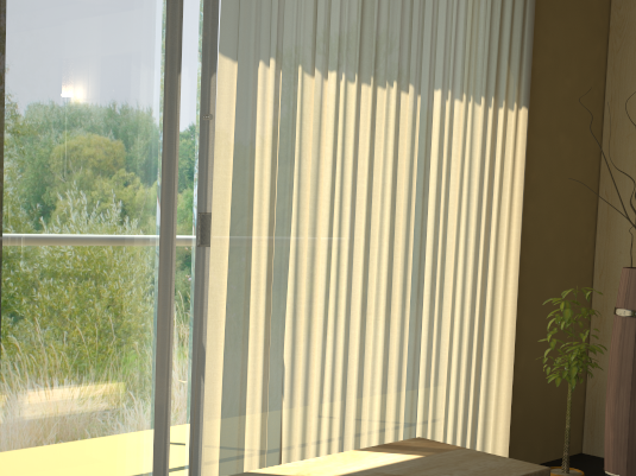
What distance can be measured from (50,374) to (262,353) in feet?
2.36

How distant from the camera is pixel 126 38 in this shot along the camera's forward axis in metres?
3.33

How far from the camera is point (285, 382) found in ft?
11.9

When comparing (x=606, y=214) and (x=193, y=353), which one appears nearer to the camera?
(x=193, y=353)

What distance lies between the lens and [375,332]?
3.94 meters

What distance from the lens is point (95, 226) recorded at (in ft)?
10.8

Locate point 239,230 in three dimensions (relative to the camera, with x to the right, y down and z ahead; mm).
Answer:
(-255, -22, 3431)

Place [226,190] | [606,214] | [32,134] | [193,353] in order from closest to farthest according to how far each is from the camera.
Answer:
[32,134], [226,190], [193,353], [606,214]

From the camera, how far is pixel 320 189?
3672mm

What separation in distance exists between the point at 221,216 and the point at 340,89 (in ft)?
2.27

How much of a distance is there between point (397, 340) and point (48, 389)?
4.66ft

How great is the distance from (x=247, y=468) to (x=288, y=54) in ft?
4.57

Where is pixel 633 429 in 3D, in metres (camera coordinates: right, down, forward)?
(1.20, 0.73, 3.97)

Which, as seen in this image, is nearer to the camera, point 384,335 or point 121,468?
point 121,468

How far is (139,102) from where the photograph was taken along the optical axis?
338cm

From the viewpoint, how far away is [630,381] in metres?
3.97

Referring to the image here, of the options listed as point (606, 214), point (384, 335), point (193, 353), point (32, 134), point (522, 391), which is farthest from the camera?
point (606, 214)

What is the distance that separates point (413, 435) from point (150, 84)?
1.72m

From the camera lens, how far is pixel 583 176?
197 inches

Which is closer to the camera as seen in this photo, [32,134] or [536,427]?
[32,134]

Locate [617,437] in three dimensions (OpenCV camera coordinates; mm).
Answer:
(1150, 767, 4010)

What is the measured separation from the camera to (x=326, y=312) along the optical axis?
374 cm

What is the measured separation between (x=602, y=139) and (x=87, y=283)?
9.36ft
